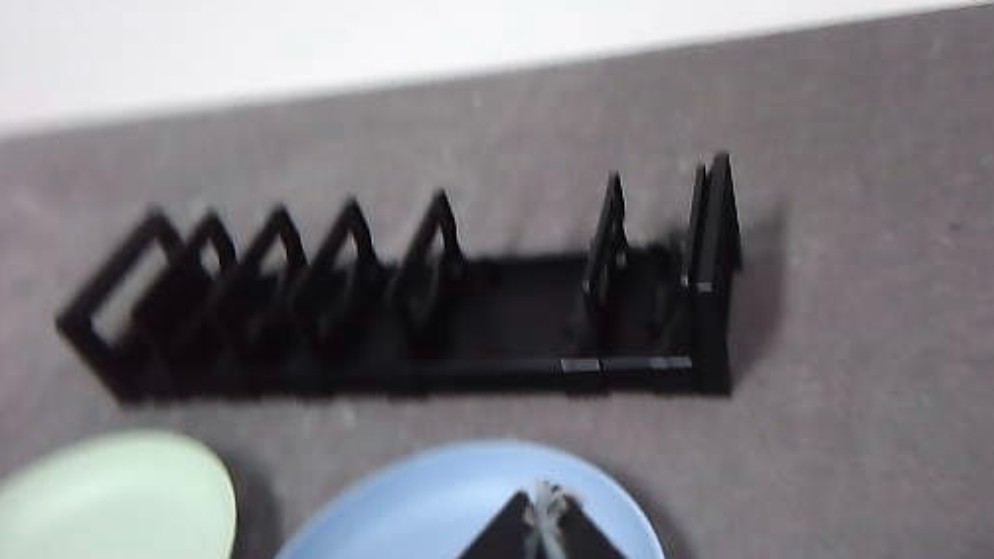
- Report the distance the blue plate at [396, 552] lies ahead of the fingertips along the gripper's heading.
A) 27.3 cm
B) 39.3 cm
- A
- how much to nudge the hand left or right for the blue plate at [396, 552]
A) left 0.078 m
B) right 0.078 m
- A
